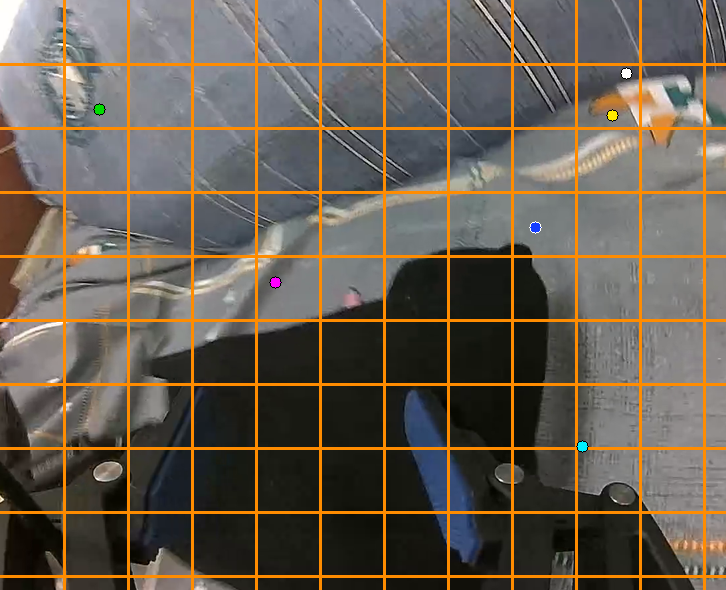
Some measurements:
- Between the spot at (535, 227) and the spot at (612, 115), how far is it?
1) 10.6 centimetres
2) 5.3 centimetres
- 1
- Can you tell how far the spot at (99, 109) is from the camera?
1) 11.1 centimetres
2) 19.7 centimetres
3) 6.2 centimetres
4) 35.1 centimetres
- 4
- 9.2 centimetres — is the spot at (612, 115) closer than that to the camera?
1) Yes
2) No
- 2
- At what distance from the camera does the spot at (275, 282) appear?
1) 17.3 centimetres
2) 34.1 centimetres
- 2
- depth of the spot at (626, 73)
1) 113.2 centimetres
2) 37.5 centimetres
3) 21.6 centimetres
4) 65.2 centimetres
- 3
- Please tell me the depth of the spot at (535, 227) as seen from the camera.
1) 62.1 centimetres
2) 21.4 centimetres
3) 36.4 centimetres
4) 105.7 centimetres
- 2
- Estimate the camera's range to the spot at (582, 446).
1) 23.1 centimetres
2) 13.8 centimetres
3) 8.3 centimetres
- 2
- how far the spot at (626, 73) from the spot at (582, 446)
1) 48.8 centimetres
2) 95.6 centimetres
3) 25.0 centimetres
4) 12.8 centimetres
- 3
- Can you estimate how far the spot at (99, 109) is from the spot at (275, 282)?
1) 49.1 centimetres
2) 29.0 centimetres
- 2
